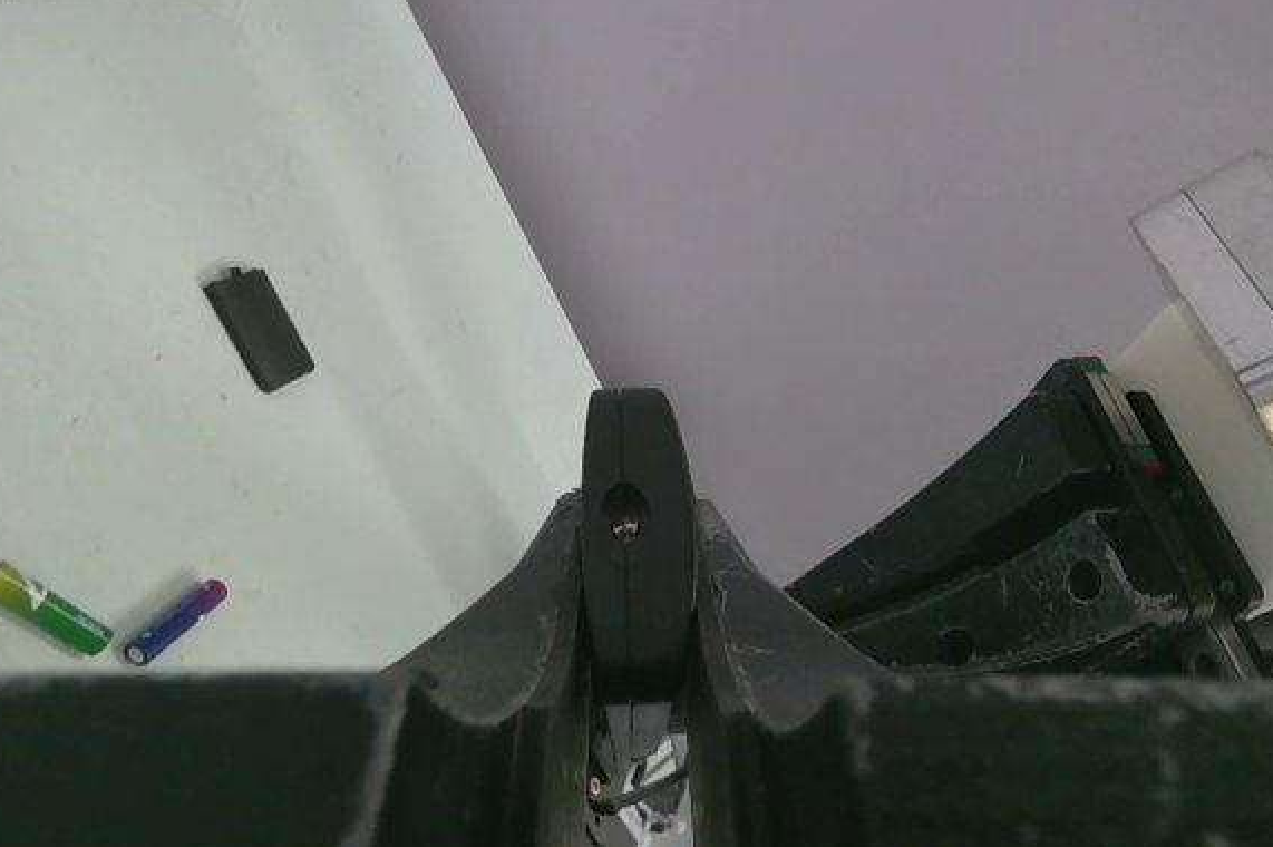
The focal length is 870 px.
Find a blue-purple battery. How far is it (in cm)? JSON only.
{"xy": [170, 625], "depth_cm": 31.5}
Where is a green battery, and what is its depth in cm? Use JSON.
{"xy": [3, 580], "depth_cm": 26.9}
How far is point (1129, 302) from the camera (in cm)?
70.1
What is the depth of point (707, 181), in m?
0.75
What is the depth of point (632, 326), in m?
0.81
